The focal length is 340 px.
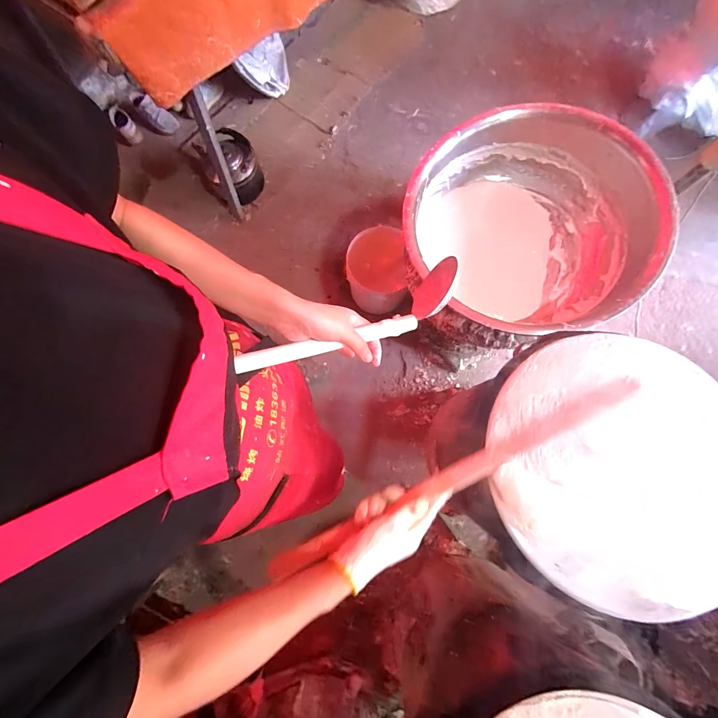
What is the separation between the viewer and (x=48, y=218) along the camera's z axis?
193mm

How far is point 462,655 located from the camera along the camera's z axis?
576mm

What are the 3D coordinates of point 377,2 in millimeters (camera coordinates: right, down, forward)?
(88, -1809, 1673)

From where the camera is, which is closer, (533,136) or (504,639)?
(504,639)

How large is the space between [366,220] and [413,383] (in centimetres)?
75.0

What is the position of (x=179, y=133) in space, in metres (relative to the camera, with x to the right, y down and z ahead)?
(-0.880, -1.104, 1.608)

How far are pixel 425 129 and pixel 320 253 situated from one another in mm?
777

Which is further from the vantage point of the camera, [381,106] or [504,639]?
[381,106]

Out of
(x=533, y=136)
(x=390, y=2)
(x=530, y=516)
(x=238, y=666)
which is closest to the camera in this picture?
(x=238, y=666)

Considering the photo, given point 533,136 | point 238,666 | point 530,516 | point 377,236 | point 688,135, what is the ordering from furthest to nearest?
point 688,135 > point 377,236 > point 533,136 > point 530,516 > point 238,666

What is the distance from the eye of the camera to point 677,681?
778 millimetres

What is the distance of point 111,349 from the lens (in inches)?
8.87

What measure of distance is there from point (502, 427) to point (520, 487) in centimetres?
8.2

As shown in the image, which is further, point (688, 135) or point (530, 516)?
point (688, 135)

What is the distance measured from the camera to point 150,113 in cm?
154.3

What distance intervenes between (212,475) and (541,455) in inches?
17.23

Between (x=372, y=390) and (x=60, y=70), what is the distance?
1.692m

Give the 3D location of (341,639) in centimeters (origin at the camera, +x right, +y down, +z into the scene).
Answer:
(-5.9, 90.4, 111.5)

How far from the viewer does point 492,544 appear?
4.016 ft

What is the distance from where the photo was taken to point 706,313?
141.7cm

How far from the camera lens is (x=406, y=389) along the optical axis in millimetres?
1349

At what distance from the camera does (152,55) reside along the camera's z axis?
815mm

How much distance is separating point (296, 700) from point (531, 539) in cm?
74.2
